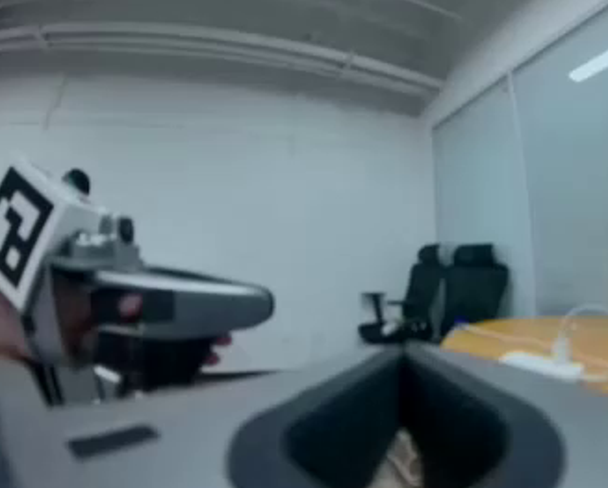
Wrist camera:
Q: Tell me if point column 529, row 199 is farther away than point column 278, row 123. Answer yes or no.
A: no
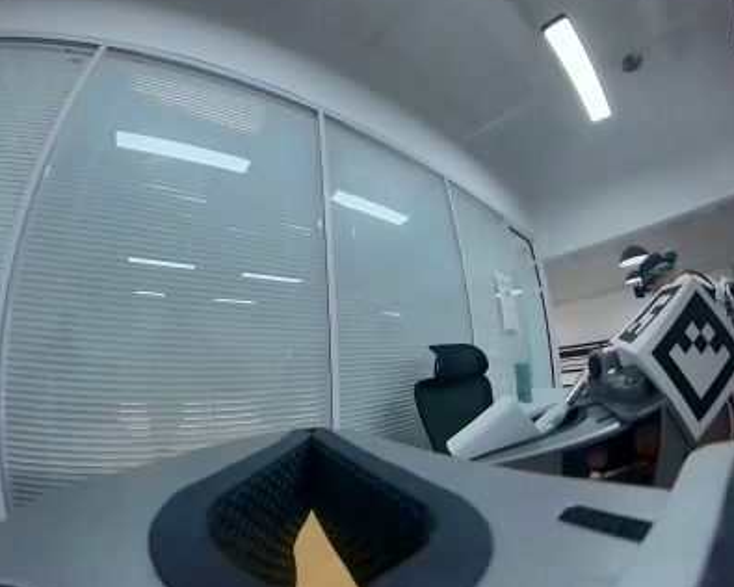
Q: Tell me if point column 365, row 218 is farther away than point column 504, row 207. Answer yes or no.
A: no
